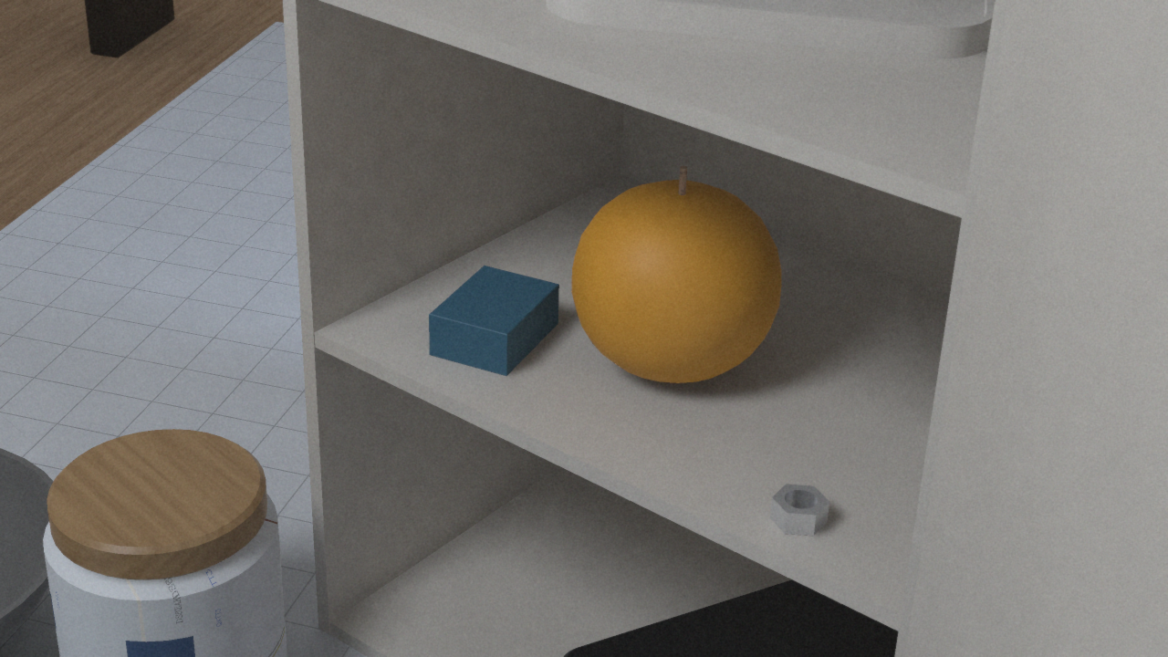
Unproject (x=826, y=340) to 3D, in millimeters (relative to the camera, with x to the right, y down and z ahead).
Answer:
(92, 5, 675)

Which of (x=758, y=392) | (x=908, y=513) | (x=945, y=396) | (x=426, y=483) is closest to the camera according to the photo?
(x=945, y=396)

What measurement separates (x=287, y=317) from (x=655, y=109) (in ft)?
1.604

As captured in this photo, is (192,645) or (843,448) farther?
(192,645)

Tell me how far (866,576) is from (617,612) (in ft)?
0.713

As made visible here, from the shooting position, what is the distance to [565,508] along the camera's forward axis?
32.03 inches

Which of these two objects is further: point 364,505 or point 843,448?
point 364,505

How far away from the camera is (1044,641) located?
1.287ft

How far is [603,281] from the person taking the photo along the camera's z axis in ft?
2.011

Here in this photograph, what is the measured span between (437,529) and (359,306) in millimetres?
137

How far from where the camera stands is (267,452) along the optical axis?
0.857 meters

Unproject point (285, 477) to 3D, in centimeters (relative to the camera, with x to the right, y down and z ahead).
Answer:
(-14.1, 7.1, 83.9)

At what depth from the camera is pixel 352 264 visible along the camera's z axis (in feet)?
2.208

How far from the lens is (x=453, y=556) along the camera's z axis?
78.0 cm

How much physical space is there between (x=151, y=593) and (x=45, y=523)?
12.3cm

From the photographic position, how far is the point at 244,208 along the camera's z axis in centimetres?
108.3

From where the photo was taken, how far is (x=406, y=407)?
2.396 ft
